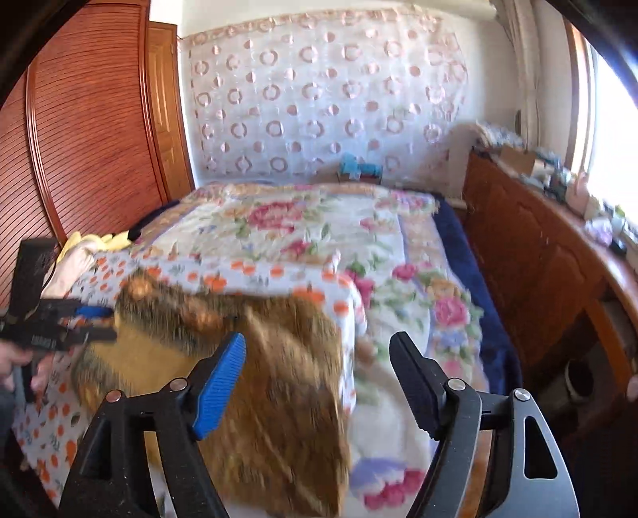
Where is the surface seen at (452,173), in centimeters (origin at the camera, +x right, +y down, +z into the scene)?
(108.3, -79.9, 167.4)

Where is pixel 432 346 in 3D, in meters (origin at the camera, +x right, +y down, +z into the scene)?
(0.249, 0.159, 0.484)

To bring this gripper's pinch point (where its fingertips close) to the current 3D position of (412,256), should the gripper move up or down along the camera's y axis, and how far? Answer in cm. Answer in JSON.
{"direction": "up", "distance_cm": 8.9}

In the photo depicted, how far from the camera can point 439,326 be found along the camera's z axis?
1.722ft

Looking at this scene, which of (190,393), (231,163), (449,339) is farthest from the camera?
(231,163)

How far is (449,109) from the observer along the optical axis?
54.19 inches

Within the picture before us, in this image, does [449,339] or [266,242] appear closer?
[449,339]

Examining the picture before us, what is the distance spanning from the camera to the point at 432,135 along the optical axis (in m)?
1.535

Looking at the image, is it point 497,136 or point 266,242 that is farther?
point 497,136

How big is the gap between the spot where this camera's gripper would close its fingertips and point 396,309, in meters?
0.483

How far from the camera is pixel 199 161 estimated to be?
2.010 meters

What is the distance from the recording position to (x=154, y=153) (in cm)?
103.8

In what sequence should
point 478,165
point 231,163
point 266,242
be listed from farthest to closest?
point 231,163, point 478,165, point 266,242

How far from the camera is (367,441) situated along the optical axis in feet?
1.097

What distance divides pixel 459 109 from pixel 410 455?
81.60 inches

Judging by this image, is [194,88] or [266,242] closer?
[266,242]

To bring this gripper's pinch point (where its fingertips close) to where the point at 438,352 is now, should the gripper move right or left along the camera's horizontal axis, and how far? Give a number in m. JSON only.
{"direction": "right", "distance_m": 0.257}

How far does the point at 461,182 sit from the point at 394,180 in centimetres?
58.5

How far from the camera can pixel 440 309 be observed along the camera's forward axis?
22.25 inches

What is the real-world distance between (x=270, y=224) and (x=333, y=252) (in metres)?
0.291

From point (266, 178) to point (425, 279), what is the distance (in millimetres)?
1773

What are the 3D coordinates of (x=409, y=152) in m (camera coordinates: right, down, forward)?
(0.704, -0.925, 1.665)

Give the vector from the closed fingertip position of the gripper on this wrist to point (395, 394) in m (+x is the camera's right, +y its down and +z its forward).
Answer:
(0.141, 0.185, 0.271)

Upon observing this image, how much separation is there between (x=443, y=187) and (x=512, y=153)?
758 mm

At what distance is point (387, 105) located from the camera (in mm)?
1493

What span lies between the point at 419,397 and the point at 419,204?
114.7 centimetres

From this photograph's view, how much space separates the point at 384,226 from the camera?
2.914 ft
